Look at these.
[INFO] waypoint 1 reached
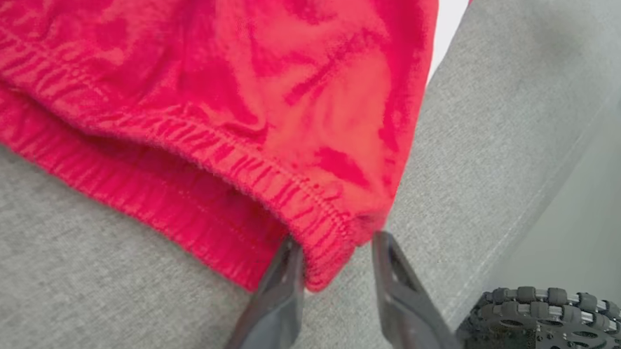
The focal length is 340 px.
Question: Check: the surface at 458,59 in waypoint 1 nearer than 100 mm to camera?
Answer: No.

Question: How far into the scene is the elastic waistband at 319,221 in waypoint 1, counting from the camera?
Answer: 101 mm.

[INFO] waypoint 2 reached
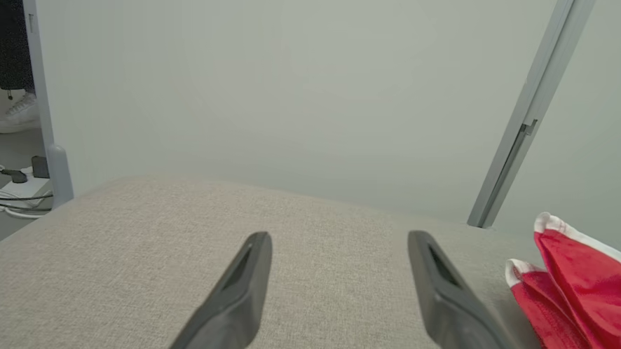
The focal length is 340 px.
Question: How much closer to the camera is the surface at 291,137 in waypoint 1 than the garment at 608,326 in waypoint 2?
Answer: 68 mm.

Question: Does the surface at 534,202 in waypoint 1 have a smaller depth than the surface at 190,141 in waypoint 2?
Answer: Yes.

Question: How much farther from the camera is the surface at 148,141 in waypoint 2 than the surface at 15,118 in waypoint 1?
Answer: 704 mm.

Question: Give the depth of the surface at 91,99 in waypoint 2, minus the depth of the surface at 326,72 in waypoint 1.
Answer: 642 mm.

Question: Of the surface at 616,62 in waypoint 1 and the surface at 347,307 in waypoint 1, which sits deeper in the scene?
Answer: The surface at 616,62 in waypoint 1.

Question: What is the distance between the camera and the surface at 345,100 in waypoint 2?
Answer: 728 mm.

